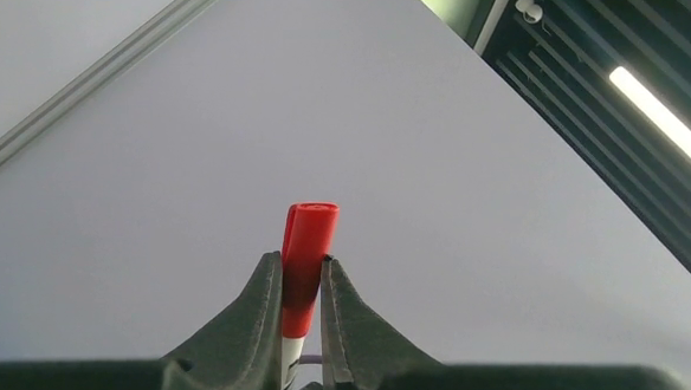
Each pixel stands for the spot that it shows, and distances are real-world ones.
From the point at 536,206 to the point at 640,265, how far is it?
6.65 inches

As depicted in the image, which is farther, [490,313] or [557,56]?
[557,56]

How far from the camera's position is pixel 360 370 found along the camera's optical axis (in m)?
0.07

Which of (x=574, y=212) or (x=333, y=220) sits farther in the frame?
(x=574, y=212)

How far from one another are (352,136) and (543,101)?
2.32 meters

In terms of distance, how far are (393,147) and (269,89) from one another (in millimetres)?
231

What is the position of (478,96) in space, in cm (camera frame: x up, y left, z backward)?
(15.8, -21.2, -83.4)

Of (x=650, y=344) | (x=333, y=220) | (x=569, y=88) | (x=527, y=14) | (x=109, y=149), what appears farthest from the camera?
(x=569, y=88)

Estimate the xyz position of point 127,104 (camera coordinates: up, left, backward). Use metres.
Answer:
(0.156, 0.377, -0.856)

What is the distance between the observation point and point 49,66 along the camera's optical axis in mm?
783

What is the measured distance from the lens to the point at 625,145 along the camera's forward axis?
2.61 m

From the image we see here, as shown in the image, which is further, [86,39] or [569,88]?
[569,88]

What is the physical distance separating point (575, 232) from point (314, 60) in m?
0.49

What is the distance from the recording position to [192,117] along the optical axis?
0.85m

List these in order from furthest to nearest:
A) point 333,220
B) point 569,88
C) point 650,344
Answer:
point 569,88, point 650,344, point 333,220

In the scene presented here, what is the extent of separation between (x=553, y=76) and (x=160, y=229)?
2410 millimetres

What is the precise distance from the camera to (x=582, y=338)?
0.75 meters

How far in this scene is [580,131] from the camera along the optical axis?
279.9cm

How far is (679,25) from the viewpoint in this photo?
76.85 inches

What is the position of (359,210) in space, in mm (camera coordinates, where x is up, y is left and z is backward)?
(-26, -20, -808)

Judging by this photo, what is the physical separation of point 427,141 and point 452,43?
17.3 cm

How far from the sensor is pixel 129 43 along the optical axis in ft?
2.81

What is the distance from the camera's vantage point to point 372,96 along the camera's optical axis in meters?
0.84
